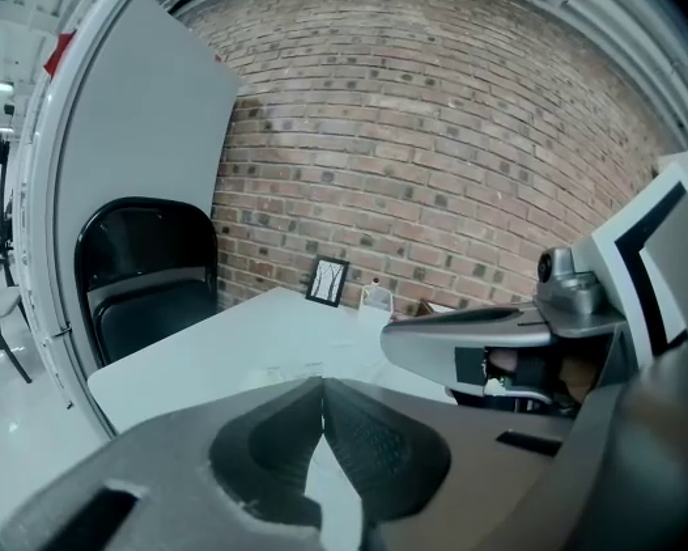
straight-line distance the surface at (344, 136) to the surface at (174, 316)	78 centimetres.
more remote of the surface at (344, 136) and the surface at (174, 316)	The surface at (344, 136).
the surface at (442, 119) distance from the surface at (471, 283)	54 centimetres.
